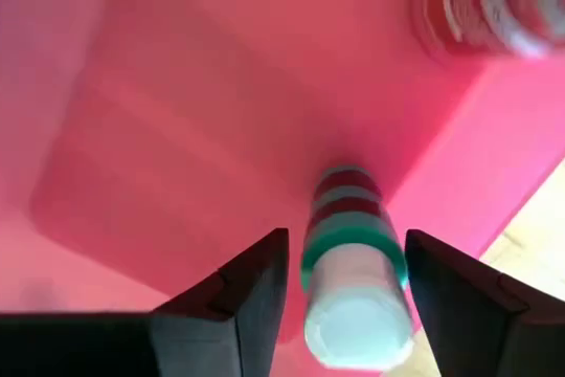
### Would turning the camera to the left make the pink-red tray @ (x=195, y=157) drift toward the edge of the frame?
No

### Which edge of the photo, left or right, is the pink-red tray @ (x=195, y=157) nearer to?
Left

